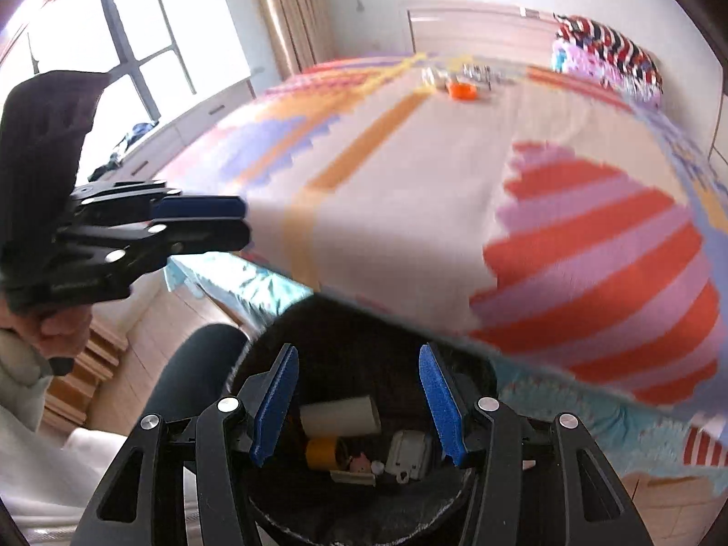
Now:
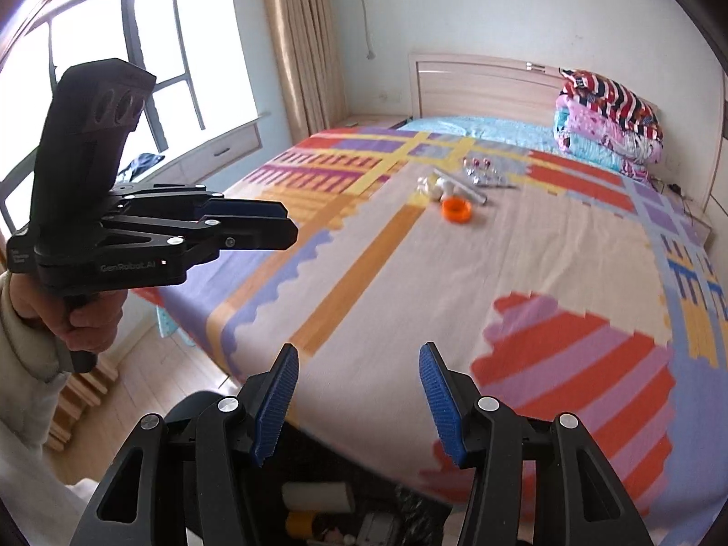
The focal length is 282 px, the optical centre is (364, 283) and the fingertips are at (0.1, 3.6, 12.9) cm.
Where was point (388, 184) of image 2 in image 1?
[392, 83]
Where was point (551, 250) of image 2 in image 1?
[559, 121]
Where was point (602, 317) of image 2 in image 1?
[618, 167]
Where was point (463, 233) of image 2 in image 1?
[471, 107]
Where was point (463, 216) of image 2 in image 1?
[469, 95]
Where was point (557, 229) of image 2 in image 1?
[561, 109]
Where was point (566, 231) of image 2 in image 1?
[570, 112]
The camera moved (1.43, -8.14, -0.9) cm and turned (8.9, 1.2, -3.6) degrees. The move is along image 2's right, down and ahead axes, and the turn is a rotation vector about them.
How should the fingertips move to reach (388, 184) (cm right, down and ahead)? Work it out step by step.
In image 1: (392, 83)
Lens distortion: too large to triangulate
Estimated depth ≈ 34.2 cm
Right of the camera ≈ 3.0 cm
Down from the camera ≈ -12.6 cm
From the fingertips = (right, down, depth) - fingertips = (3.0, -12.6, 34.2) - (0.1, 3.6, 12.9) = (2.9, -16.2, 21.3) cm
Between the fingers? no
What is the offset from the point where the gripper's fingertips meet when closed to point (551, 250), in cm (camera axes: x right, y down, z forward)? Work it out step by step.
In image 1: (559, 121)
Lens distortion: too large to triangulate
Estimated depth ≈ 22.1 cm
Right of the camera ≈ 17.6 cm
Down from the camera ≈ -3.1 cm
From the fingertips = (right, down, depth) - fingertips = (17.6, -3.1, 22.1) - (0.1, 3.6, 12.9) = (17.5, -6.7, 9.2) cm
Between the fingers? no
